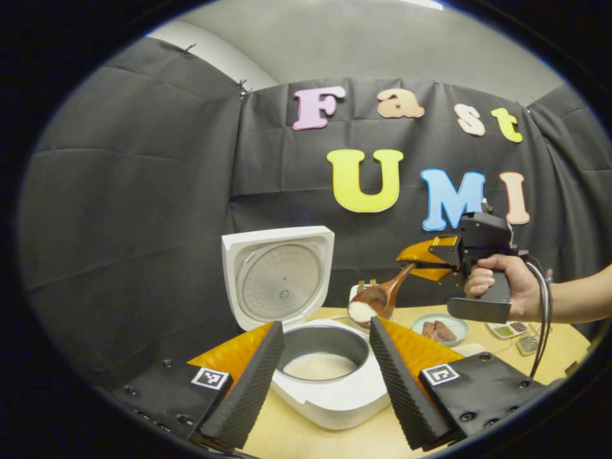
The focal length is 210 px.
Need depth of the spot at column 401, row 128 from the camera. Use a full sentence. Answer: The camera is separated from the spot at column 401, row 128 by 32.6 inches.
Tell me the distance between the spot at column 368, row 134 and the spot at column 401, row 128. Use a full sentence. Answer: Going straight from the spot at column 368, row 134 to the spot at column 401, row 128 covers 6.9 inches.
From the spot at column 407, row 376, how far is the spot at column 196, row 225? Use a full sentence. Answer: The 3D distance between the spot at column 407, row 376 and the spot at column 196, row 225 comes to 37.1 inches.
